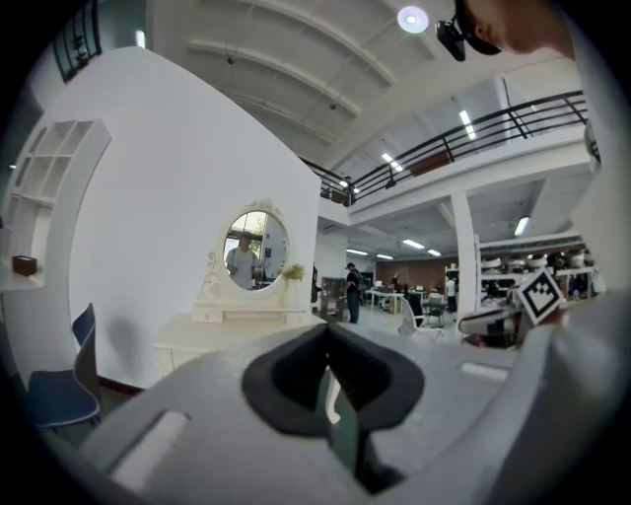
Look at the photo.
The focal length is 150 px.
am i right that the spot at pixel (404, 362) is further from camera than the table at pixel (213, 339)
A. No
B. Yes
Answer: A
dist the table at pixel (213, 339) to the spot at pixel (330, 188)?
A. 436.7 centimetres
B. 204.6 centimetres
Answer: A
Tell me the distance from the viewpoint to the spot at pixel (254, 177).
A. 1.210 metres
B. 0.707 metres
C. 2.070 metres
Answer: A
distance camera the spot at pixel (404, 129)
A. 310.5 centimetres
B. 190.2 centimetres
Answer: A
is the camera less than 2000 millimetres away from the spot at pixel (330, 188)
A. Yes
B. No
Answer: B
